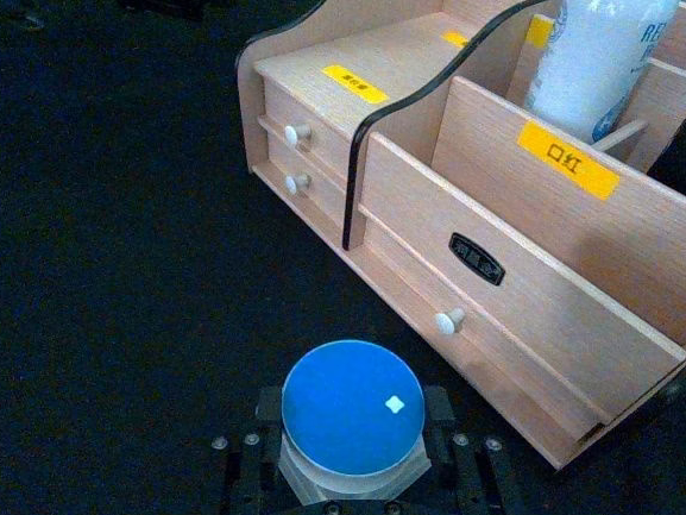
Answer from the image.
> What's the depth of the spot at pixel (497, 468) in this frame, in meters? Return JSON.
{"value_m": 0.129}
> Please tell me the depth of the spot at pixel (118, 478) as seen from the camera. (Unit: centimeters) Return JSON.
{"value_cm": 20.2}
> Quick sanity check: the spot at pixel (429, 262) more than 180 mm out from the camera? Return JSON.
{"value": true}
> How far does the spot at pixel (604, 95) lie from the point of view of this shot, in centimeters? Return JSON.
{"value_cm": 21.4}
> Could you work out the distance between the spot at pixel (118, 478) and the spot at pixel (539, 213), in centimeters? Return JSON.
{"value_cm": 23.6}
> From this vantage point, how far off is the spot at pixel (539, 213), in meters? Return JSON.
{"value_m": 0.242}
